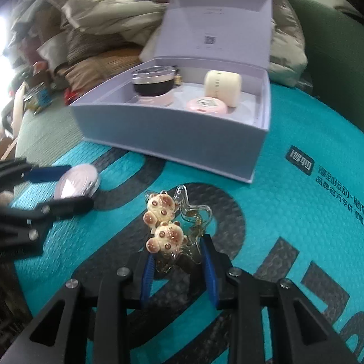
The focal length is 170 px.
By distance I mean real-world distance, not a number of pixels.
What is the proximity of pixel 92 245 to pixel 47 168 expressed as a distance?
0.312 feet

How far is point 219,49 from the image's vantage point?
0.239 meters

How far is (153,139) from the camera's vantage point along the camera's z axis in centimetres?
15.9

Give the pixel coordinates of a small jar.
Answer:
(41,96)

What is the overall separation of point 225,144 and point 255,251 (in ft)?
0.287

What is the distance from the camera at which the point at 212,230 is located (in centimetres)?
13.1

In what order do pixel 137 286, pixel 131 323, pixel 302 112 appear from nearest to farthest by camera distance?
pixel 137 286 < pixel 131 323 < pixel 302 112

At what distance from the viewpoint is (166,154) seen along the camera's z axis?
16.9 centimetres

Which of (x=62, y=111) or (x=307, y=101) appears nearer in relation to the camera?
(x=307, y=101)

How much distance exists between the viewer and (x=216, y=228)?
131 millimetres

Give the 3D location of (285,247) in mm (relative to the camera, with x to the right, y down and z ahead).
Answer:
(86, 52, 115)

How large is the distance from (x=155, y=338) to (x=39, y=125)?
459mm

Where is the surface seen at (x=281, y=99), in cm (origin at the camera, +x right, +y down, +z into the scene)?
(19.7, -16.6, 27.2)

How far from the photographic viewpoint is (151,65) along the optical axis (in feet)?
0.922

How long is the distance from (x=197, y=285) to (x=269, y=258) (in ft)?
0.195

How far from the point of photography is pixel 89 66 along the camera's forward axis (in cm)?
30.9

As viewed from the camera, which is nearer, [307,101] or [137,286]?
[137,286]

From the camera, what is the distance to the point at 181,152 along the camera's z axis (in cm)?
15.8
